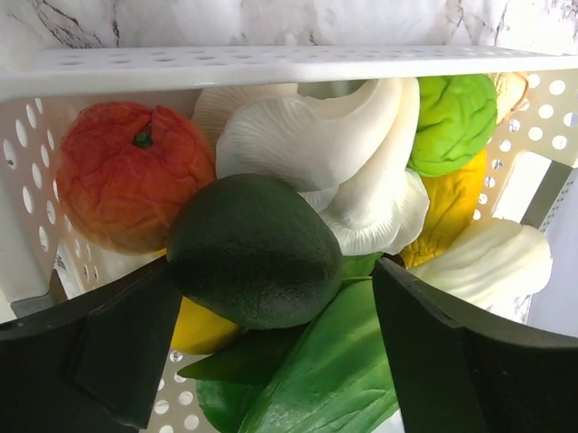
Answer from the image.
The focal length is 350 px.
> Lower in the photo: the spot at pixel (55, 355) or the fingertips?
the spot at pixel (55, 355)
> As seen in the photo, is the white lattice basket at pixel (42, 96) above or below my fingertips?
above
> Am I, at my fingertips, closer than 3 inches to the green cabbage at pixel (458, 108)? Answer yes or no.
no
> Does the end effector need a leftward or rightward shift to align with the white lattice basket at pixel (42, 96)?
left
